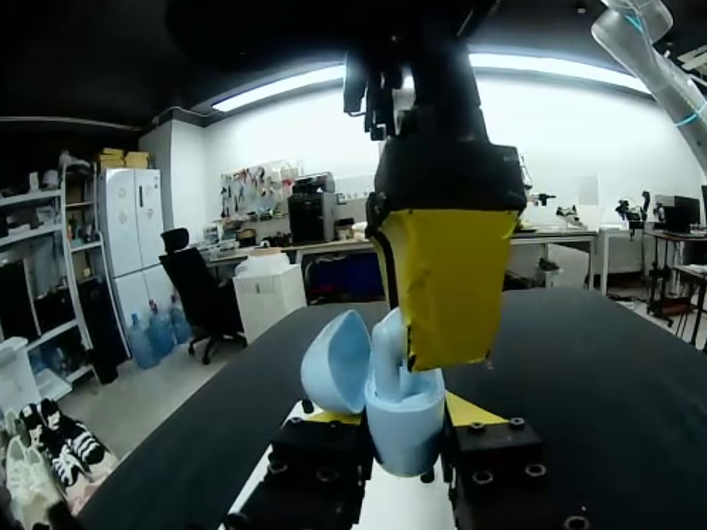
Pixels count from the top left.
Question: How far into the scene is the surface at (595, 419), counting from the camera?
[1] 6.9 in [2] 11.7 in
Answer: [1] 6.9 in

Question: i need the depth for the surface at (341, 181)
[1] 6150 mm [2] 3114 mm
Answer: [2] 3114 mm

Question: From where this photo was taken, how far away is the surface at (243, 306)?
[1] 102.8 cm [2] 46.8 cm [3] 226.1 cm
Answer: [3] 226.1 cm

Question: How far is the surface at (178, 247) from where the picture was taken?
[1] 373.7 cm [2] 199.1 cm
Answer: [2] 199.1 cm

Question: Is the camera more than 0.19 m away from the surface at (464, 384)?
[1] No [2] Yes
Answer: [2] Yes

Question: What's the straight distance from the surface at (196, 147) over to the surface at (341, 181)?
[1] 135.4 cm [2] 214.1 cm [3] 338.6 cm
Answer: [2] 214.1 cm

